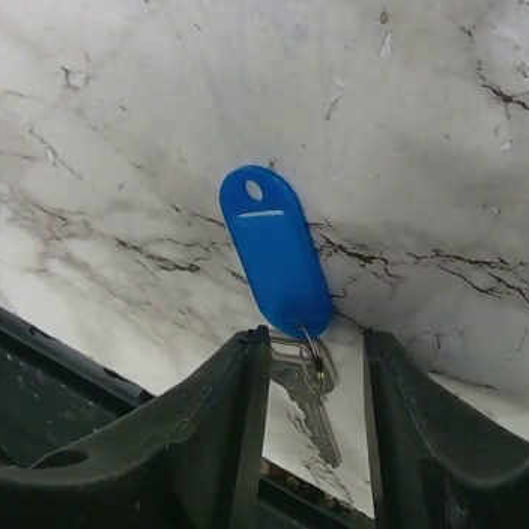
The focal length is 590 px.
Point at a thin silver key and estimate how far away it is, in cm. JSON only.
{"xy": [304, 368], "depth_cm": 16.9}
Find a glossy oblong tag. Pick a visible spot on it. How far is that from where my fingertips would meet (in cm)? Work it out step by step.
Where the fingertips would meet: at (313, 346), depth ≈ 14.9 cm
Glossy oblong tag: at (260, 205), depth ≈ 14.2 cm
Forward = object depth − fingertip depth = 14.2 − 14.9 = -0.7 cm
Right of the fingertips ≈ -1.2 cm
Down from the fingertips ≈ -3.5 cm
Straight-line distance = √(forward² + right² + down²) = √((-0.7)² + (-1.2)² + (-3.5)²) = 3.8 cm
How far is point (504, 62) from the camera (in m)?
0.10
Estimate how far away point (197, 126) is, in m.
0.14
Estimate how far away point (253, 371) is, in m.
0.13
